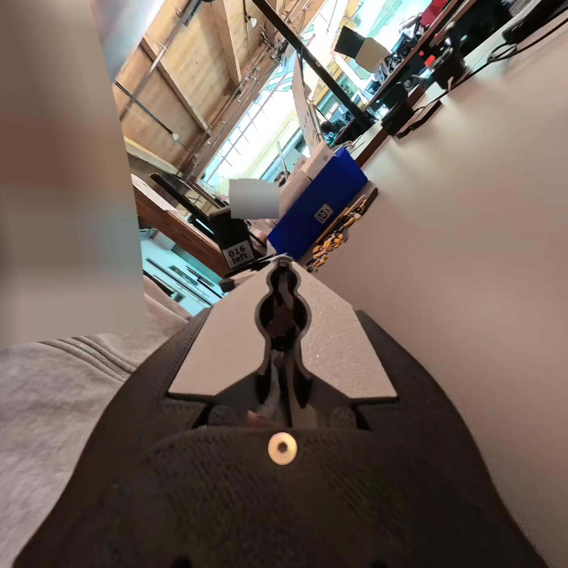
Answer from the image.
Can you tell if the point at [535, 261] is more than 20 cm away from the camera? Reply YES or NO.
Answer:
NO
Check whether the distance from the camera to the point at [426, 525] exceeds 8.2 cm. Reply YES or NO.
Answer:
NO
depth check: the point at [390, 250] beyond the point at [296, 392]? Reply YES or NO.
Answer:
YES
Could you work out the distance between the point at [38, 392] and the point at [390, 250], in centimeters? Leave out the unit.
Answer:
32.8
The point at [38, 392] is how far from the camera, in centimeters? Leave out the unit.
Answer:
16.0
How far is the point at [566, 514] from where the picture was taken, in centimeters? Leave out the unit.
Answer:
7.5
